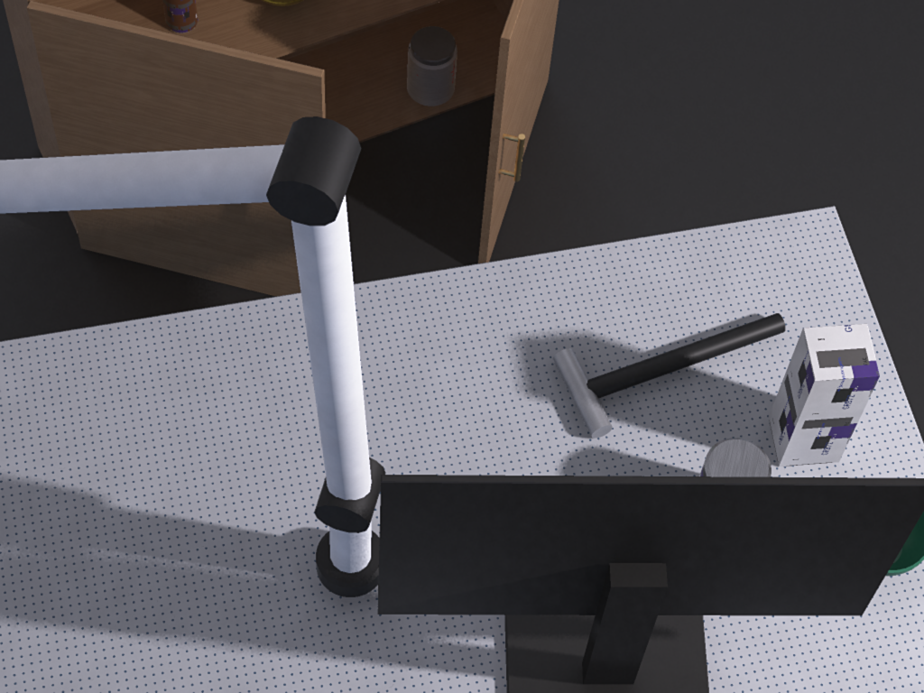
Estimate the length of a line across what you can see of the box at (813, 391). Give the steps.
Physical size ≈ 9.6 cm
Edge pixels: (783, 379), (862, 410)
Apparent size = √((862 − 783)² + (410 − 379)²) = 85 px
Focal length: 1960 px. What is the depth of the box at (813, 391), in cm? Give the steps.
Depth = focal length × physical size / apparent size = 1960 × 9.6 / 85 = 221.4 cm
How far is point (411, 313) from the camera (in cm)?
235.7
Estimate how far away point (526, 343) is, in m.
2.34
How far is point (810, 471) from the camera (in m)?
2.27
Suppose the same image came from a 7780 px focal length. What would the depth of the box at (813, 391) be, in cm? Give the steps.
Depth = focal length × physical size / apparent size = 7780 × 9.6 / 85 = 878.7 cm
